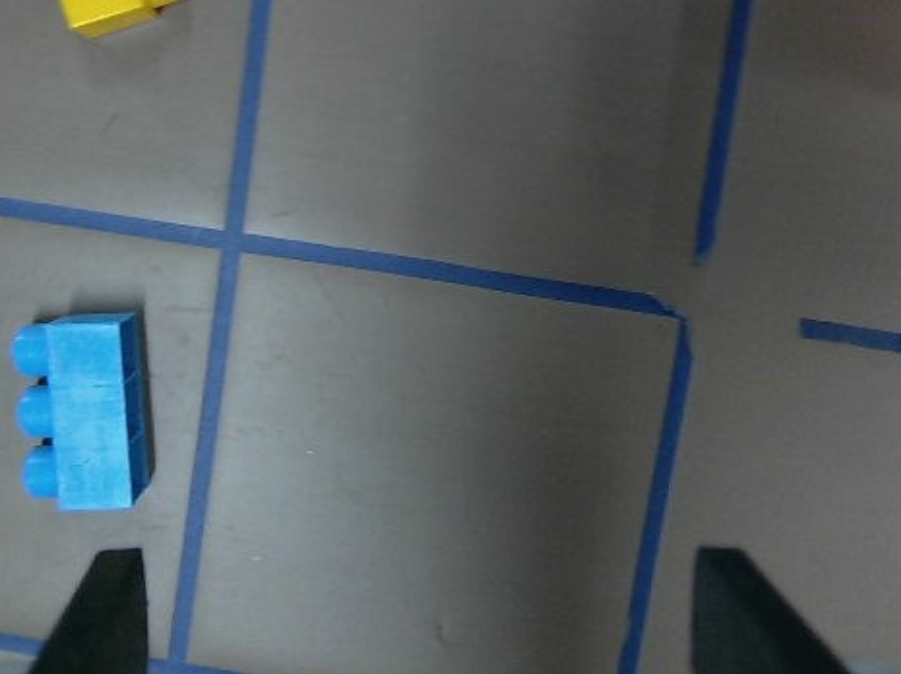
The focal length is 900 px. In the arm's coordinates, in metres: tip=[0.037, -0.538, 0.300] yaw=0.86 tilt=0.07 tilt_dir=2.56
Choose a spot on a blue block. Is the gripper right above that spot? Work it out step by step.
Blue block: pixel (90, 463)
Where the gripper would land: (390, 322)
Error right in the image: about -0.151 m
Error up in the image: about -0.062 m
Image right, in the arm's axes = (cos(yaw), sin(yaw)) = (cos(0.86), sin(0.86)) = (0.652, 0.758)
Image up, in the arm's axes = (-sin(yaw), cos(yaw)) = (-0.758, 0.652)
Move = error right * image right + error up * image up = -0.151 * (0.652, 0.758) + (-0.062) * (-0.758, 0.652) = (-0.051, -0.155) m
Target = tip + move = (0.037, -0.538) + (-0.051, -0.155) = (-0.014, -0.693) m
Distance to move = sqrt((-0.051)^2 + (-0.155)^2) = 0.163 m
Lined up (within 0.02 m)? 0.163 >= 0.02, so no
